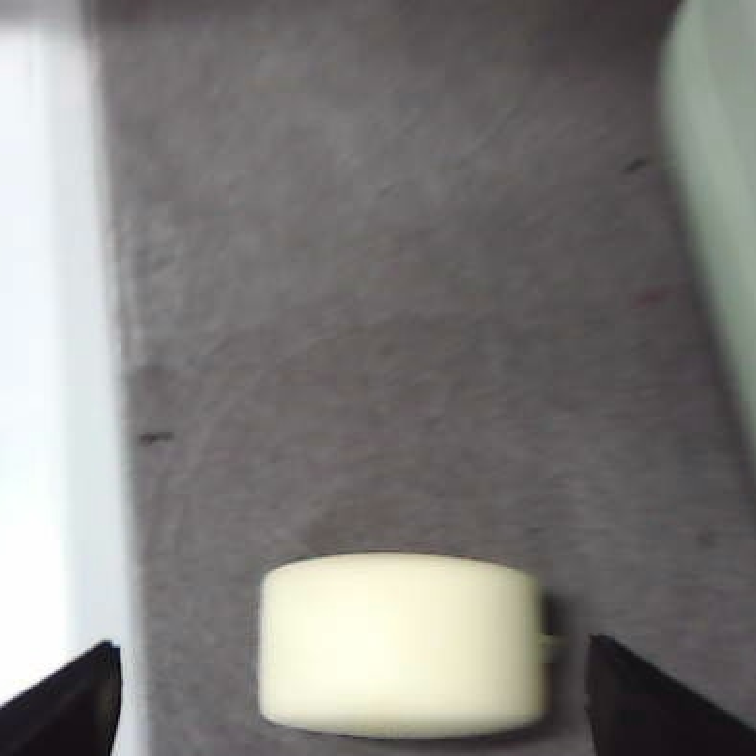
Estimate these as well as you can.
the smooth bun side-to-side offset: 0.8 centimetres right
